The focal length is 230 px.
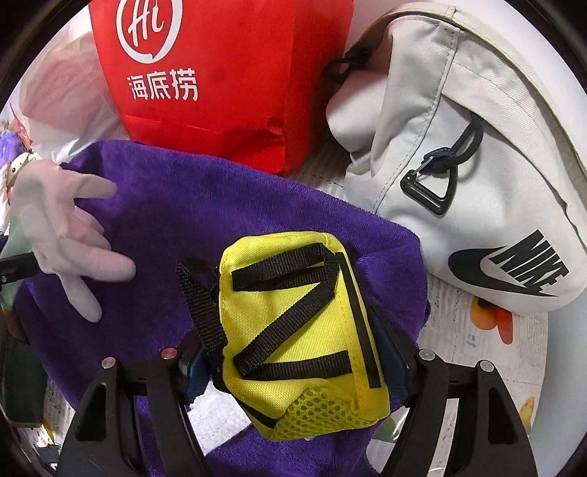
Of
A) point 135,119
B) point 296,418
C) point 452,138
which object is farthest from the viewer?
point 135,119

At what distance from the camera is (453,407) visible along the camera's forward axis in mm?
117

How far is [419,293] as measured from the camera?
117 mm

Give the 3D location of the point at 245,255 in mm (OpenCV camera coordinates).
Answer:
(-27, 3, 114)

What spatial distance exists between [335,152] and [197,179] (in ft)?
0.45

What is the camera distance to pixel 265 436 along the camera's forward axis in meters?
0.07

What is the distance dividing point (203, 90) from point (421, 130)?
14.2 centimetres

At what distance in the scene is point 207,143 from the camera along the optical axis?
15.6 cm

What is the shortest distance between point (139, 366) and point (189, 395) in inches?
0.92

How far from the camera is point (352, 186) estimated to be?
0.17m

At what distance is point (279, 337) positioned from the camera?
0.295 feet

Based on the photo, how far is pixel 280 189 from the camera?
0.474 feet

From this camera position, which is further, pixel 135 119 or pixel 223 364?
pixel 135 119

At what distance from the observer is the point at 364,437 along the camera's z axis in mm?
84

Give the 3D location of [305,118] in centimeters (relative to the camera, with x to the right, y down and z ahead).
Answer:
(0.5, -9.6, 14.5)

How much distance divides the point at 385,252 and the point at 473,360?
0.14 metres

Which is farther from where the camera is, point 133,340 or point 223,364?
point 133,340

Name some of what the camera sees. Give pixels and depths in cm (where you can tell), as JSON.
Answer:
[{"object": "small yellow pouch", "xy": [294, 330], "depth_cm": 9.3}, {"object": "glove", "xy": [66, 235]}, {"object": "grey Nike bag", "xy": [477, 165], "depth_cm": 9.0}]
